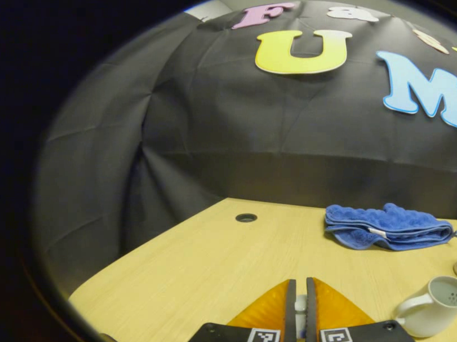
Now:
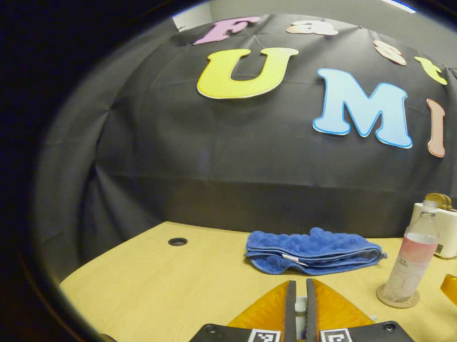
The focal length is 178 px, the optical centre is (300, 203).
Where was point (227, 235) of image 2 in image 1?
[299, 210]
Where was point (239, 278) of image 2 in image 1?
[323, 253]
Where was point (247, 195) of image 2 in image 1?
[321, 169]
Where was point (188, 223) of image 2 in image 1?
[253, 199]
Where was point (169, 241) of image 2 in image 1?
[236, 217]
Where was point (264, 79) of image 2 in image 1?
[327, 57]
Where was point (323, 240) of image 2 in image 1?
[400, 216]
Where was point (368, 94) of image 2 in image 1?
[428, 78]
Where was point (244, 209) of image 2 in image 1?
[317, 184]
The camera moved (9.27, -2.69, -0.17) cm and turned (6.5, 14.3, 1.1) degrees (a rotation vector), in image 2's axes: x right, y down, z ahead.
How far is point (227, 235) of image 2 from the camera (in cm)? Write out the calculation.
In image 1: (299, 210)
Lens distortion: too large to triangulate
Estimated depth ≈ 54.3 cm
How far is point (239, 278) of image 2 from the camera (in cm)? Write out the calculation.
In image 1: (323, 253)
Lens distortion: too large to triangulate
Estimated depth ≈ 32.1 cm
